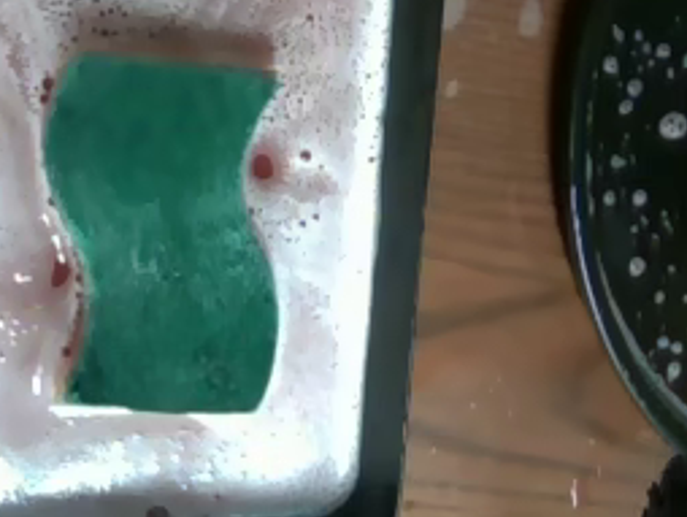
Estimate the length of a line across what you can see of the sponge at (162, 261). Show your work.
Real span: about 11.2 cm
Edges: (160, 60), (164, 409)
Span in the image = sqrt((164 - 160)^2 + (409 - 60)^2) = 349 px
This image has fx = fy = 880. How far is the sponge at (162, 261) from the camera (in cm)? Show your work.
Depth = focal length * real span / span in the image = 880 * 11.2 / 349 = 28.2 cm
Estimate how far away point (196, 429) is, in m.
0.31
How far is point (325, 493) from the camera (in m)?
0.32
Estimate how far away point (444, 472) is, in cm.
35.1
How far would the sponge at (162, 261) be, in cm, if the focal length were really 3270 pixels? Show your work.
Depth = focal length * real span / span in the image = 3270 * 11.2 / 349 = 104.9 cm
